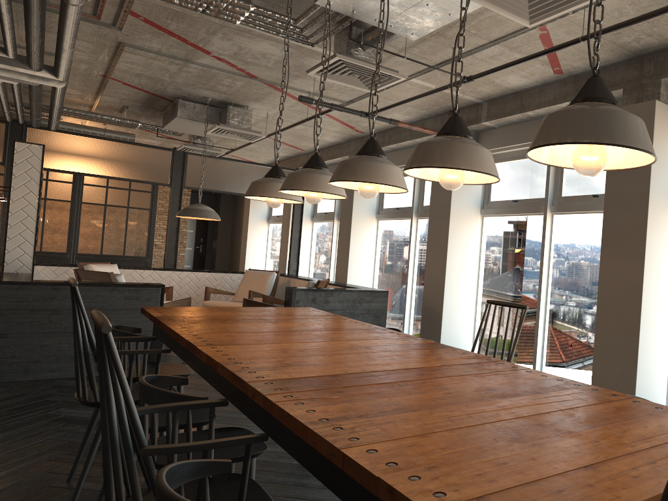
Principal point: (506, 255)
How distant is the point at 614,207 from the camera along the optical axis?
15.3 feet

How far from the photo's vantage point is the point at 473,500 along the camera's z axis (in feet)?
3.41

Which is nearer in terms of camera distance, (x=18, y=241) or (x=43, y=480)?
(x=43, y=480)

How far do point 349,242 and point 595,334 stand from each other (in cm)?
521

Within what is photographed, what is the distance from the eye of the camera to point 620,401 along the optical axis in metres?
1.93

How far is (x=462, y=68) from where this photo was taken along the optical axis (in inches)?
79.8

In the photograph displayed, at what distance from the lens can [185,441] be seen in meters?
2.12

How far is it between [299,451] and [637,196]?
354cm

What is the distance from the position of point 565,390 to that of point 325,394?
33.6 inches

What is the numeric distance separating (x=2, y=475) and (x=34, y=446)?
1.47 feet

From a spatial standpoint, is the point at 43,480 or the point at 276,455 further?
the point at 276,455

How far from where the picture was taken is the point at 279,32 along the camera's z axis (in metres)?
4.21

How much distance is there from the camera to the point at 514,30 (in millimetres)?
4295

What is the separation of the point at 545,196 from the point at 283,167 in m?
6.03

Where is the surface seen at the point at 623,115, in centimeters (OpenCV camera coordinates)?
(30, -36, 138)

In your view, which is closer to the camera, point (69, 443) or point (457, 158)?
point (457, 158)

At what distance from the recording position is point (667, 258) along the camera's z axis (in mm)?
4605

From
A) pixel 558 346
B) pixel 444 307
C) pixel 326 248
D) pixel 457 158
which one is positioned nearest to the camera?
pixel 457 158

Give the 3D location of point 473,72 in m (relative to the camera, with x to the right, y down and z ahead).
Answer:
(-0.32, -1.80, 5.32)

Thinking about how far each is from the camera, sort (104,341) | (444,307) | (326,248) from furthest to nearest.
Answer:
(326,248), (444,307), (104,341)

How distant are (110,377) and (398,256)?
7.12m

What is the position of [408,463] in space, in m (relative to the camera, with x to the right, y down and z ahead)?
(-0.21, 0.46, 1.20)

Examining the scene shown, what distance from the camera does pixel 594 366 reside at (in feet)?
15.4
